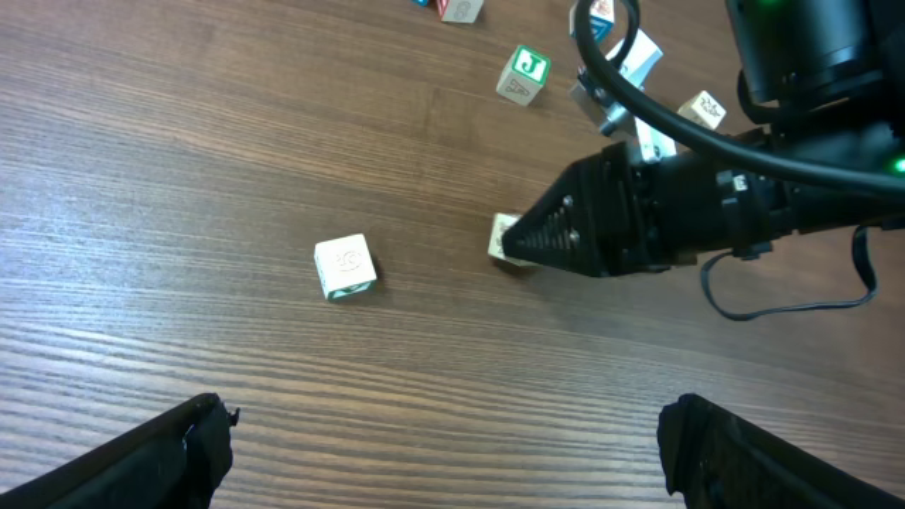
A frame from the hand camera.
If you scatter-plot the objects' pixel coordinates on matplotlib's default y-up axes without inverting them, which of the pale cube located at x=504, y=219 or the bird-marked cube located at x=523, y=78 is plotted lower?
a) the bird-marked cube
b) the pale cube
a)
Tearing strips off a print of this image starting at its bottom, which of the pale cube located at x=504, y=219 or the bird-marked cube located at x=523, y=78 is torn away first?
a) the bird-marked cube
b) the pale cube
b)
